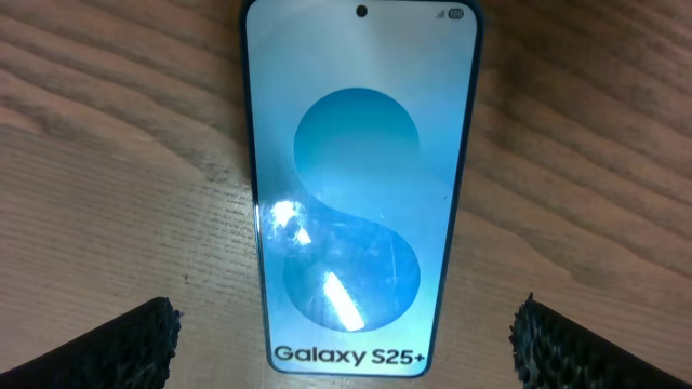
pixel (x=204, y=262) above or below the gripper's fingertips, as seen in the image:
above
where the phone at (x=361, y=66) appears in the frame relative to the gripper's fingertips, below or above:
above
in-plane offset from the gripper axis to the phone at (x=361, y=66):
5 mm right, then 60 mm up
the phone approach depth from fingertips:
47 mm
